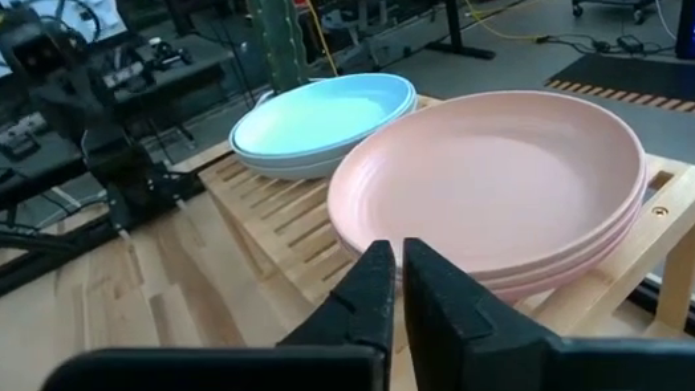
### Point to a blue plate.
(320,117)

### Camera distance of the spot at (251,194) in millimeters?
424

